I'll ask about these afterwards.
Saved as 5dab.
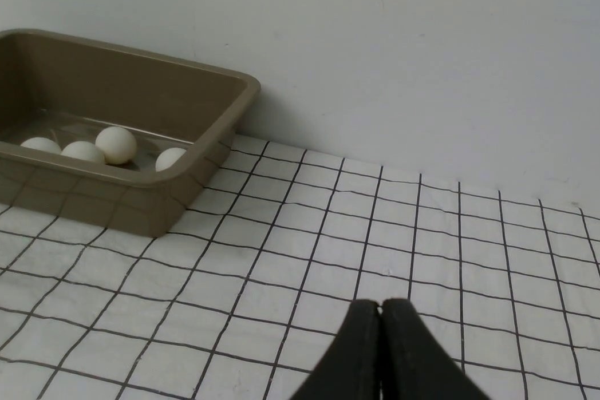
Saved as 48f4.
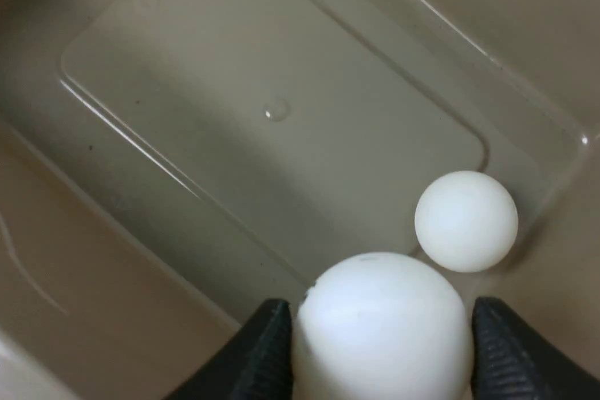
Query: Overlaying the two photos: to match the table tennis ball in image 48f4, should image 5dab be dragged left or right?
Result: Right
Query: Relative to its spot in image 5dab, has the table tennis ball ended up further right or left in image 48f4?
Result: Right
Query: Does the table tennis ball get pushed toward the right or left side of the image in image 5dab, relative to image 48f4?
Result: Left
